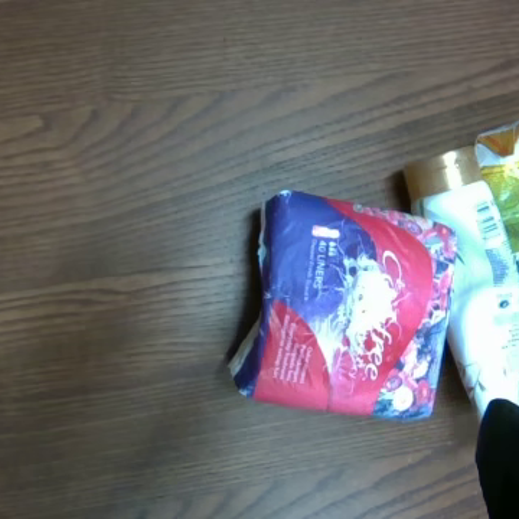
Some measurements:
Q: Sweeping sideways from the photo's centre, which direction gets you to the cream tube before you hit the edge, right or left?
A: right
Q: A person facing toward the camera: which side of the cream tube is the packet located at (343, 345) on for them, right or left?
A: right
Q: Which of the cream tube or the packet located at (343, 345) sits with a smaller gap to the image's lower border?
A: the packet
